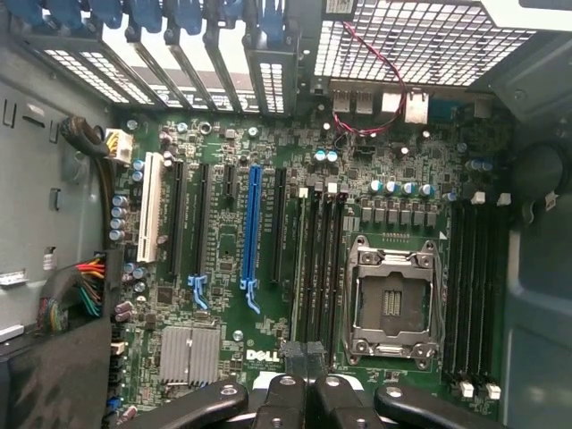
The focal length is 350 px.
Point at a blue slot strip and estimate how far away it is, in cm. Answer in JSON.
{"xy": [252, 224], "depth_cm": 28.1}
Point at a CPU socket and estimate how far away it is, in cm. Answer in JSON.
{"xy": [391, 299], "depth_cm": 28.1}
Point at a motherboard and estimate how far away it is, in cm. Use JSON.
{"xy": [224, 259], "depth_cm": 28.6}
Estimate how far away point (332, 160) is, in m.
0.279
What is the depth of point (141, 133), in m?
0.290
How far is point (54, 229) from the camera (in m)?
0.230
